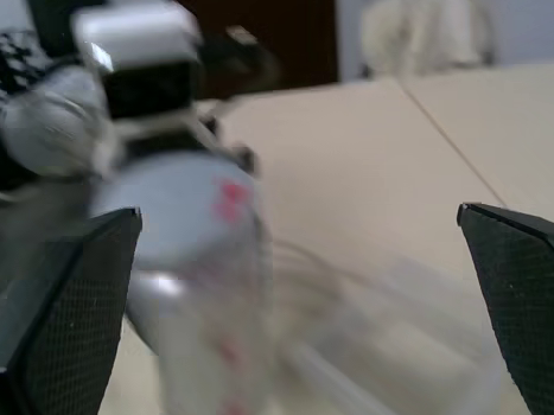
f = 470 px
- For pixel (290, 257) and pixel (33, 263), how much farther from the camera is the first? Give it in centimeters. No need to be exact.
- 33 centimetres
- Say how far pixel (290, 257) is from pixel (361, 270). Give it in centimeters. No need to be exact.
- 6 centimetres
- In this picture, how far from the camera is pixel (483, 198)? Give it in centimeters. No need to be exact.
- 44 centimetres
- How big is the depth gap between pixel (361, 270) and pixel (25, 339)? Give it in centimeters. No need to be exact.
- 32 centimetres
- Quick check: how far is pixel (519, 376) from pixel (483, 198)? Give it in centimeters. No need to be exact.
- 39 centimetres
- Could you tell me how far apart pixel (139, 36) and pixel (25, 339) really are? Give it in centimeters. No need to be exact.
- 15 centimetres
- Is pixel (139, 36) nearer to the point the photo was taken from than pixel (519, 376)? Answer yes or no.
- no
